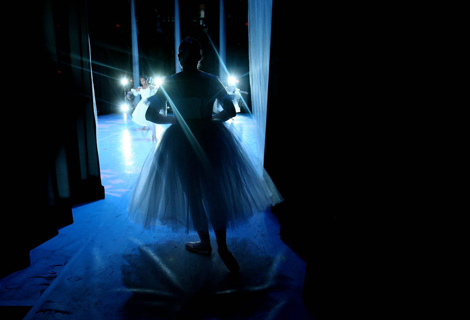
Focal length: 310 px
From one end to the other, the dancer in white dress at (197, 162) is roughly 1.57 m.
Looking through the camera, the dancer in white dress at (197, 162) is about 2.25 m away.
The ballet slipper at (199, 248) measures 0.09 m across.
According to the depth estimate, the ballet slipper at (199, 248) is 2.56 m from the camera.
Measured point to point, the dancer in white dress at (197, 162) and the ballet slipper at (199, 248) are 0.77 m apart.
